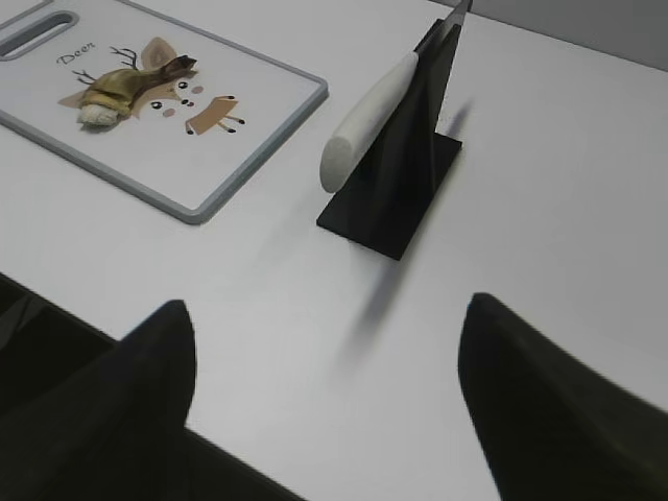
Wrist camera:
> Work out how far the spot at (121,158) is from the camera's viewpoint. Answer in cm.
47.0 cm
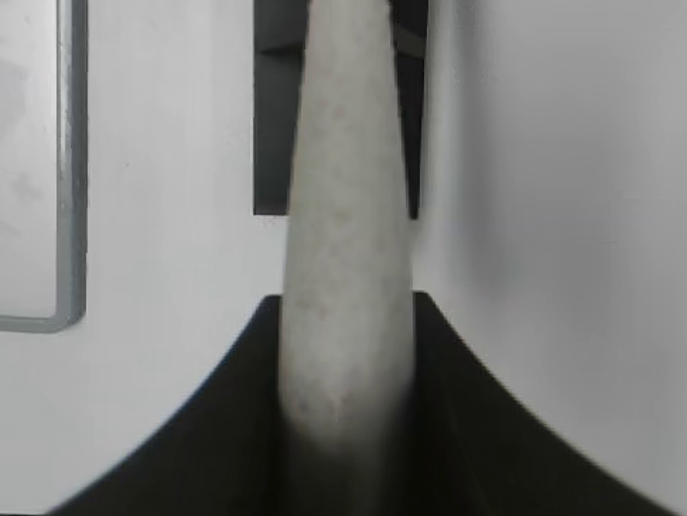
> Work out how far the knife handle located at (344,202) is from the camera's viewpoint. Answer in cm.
9.1 cm
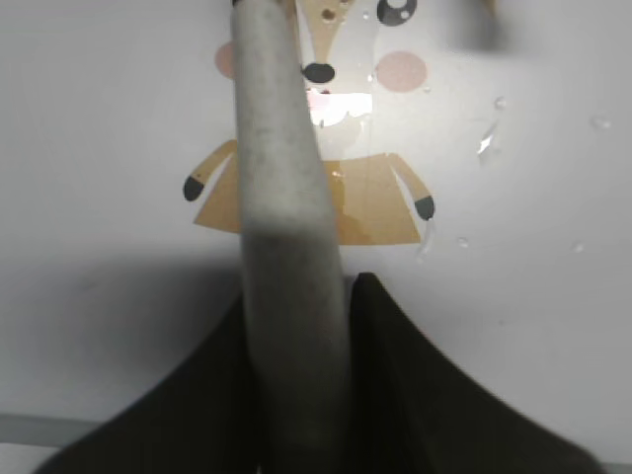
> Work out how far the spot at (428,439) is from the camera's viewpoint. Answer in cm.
6.1 cm
